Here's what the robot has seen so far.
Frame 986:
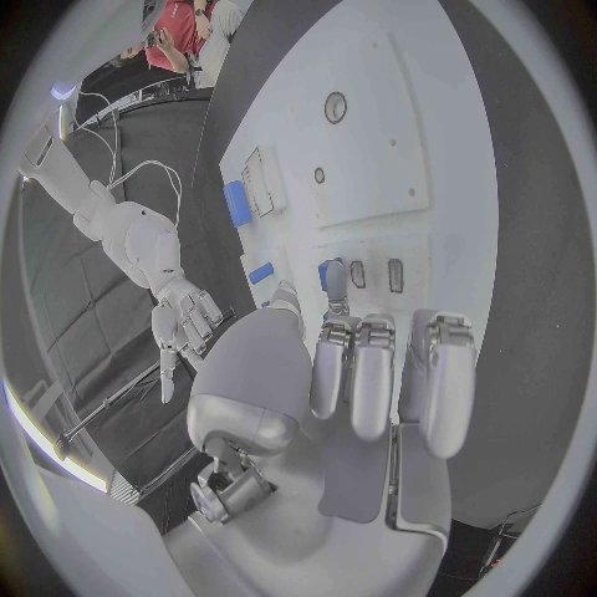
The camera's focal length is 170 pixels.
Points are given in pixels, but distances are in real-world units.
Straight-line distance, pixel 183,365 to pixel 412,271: 115.9 cm.
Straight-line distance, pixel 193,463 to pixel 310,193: 122.3 cm.
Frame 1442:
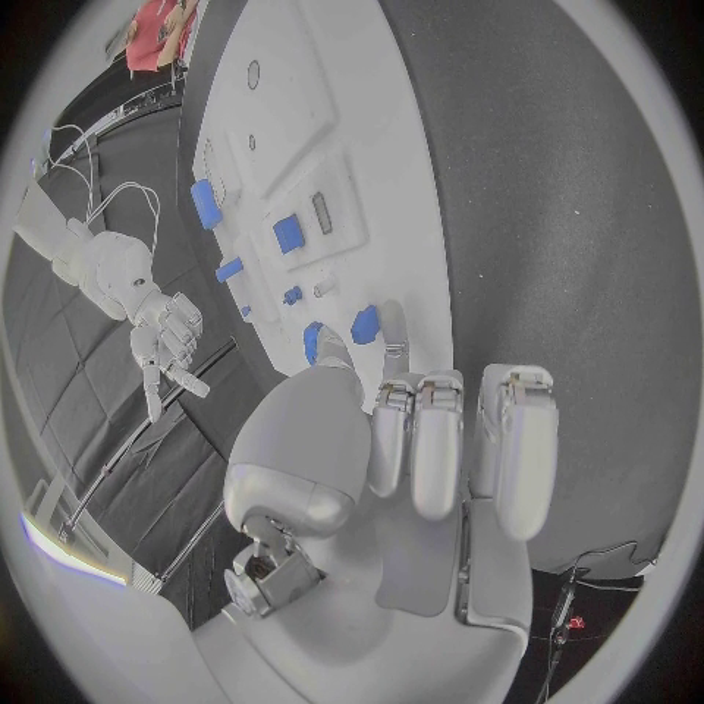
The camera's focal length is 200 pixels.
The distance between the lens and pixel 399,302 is 13.4 cm.
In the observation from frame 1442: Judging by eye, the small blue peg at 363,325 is 14.1 cm from the camera.
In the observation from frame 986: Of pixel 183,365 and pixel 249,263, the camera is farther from pixel 183,365.
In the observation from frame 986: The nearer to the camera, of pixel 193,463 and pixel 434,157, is pixel 434,157.
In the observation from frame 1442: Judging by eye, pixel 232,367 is 104.5 cm from the camera.
